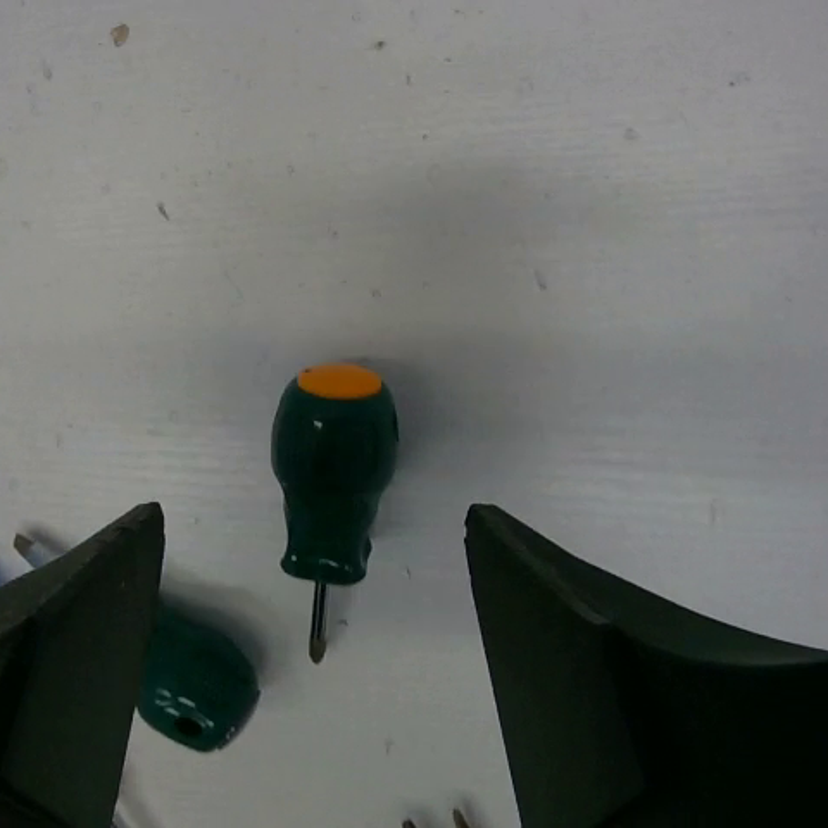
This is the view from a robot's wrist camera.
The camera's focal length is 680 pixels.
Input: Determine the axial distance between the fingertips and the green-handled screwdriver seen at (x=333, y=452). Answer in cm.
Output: about 2.7 centimeters
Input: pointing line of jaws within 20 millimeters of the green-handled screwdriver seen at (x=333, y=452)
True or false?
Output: true
